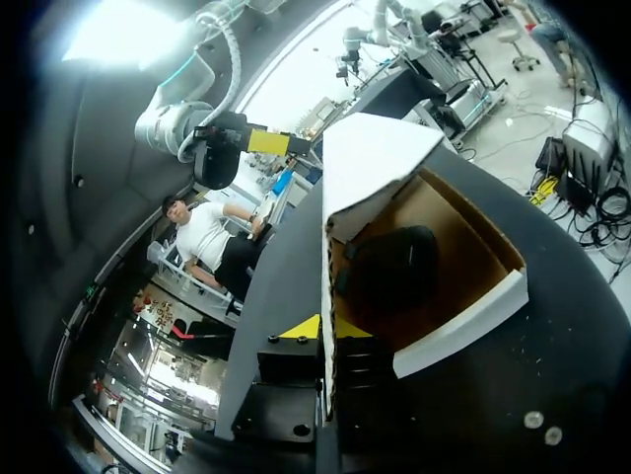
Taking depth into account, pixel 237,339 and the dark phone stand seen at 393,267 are 0.556 m apart.
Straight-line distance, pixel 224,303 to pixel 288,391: 3.424 m.
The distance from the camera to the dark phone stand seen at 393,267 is 0.176 m.
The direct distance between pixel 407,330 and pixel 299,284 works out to 0.262 m.
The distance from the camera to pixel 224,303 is 2.957 m.
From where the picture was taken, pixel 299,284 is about 0.383 m away.
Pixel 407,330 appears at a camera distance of 0.148 m.
